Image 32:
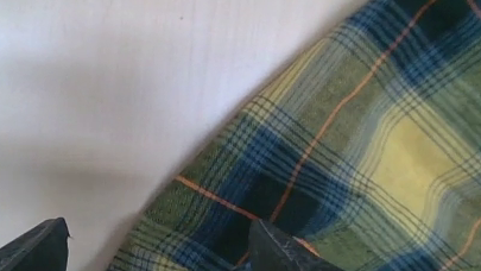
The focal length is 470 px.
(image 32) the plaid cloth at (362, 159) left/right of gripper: right
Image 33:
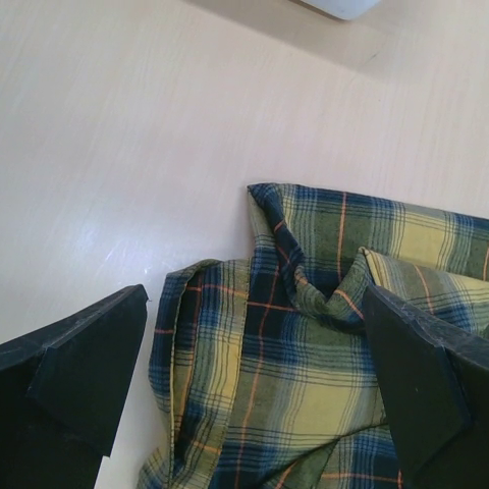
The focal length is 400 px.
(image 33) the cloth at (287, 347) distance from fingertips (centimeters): 12.9
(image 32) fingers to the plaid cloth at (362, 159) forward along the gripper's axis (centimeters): 5.3
